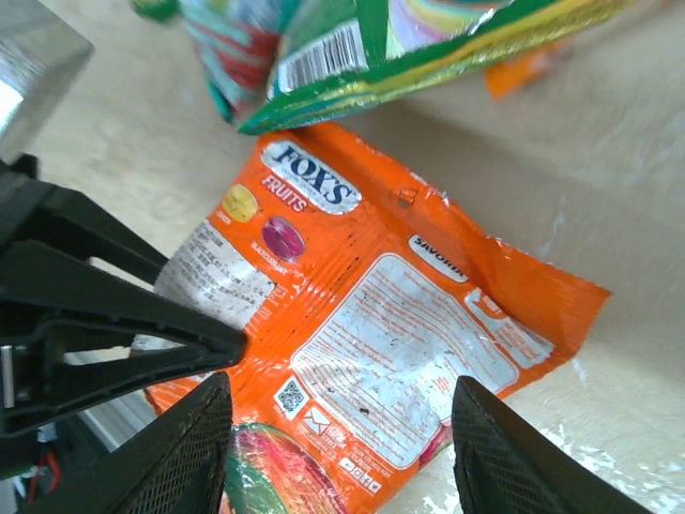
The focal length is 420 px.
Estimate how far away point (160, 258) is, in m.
0.16
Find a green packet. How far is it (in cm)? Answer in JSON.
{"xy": [322, 55], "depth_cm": 14.9}
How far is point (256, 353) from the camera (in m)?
0.16
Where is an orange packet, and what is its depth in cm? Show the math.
Location: (375, 322)
Endpoints: (266, 449), (450, 203)
Apparent size = √((450 − 266)² + (449 − 203)²) = 307 px
Real size ≈ 11.0 cm
Depth = focal length × real size / apparent size = 420 × 11.0 / 307 = 15.0 cm
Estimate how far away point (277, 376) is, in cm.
15.6
